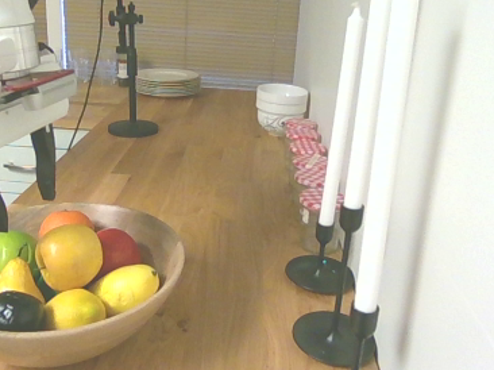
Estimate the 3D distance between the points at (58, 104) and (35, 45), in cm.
10.3
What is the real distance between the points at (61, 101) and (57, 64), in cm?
4.7
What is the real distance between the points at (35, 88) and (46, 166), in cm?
9.9
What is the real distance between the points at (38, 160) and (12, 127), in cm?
8.3
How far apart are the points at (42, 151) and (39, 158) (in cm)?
1.1
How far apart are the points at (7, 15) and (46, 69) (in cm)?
10.5
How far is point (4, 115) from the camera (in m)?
0.565
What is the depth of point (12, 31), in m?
0.537
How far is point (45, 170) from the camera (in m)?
0.655
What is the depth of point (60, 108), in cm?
65.9
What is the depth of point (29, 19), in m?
0.554
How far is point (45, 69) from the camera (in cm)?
62.5
